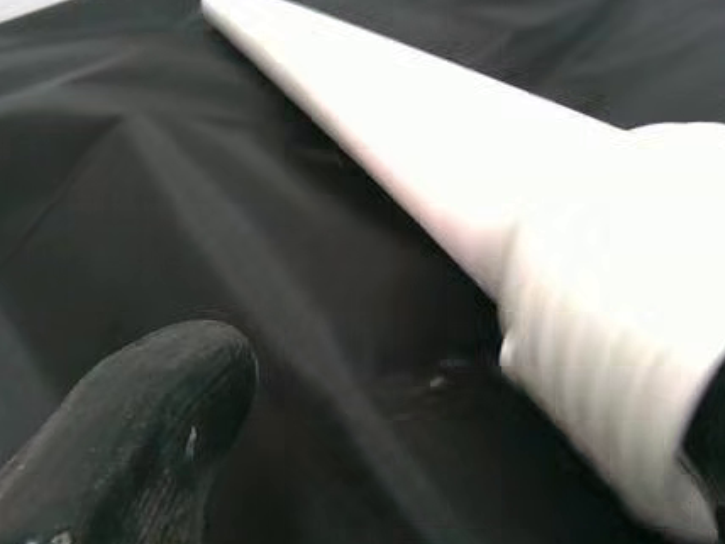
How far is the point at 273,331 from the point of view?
14.6 centimetres

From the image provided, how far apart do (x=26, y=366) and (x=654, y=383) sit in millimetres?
150

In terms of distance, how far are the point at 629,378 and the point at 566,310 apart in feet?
0.040

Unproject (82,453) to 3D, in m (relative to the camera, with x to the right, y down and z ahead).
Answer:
(-0.026, 0.017, 0.064)

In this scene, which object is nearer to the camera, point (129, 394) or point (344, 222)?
point (129, 394)

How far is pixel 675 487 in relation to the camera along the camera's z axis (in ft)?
0.255

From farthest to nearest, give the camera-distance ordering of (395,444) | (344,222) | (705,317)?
1. (344,222)
2. (395,444)
3. (705,317)

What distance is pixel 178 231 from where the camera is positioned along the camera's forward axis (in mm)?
183

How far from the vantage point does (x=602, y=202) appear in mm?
87

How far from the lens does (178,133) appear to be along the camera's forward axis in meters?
0.223

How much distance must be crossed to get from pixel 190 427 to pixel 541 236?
0.170ft

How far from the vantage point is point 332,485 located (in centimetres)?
11.6

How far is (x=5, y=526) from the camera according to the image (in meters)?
0.058

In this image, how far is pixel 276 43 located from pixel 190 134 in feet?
0.134

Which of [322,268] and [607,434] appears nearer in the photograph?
[607,434]

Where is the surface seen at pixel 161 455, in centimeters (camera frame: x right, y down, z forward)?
(-2.0, 1.8, 6.9)

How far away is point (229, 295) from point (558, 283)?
0.091 metres

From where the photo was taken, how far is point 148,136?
0.727 feet

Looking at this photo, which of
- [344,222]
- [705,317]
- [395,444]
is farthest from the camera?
[344,222]

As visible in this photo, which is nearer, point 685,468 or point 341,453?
point 685,468

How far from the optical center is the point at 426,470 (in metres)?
0.114

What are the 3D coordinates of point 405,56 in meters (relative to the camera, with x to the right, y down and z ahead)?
(0.011, -0.056, 0.178)
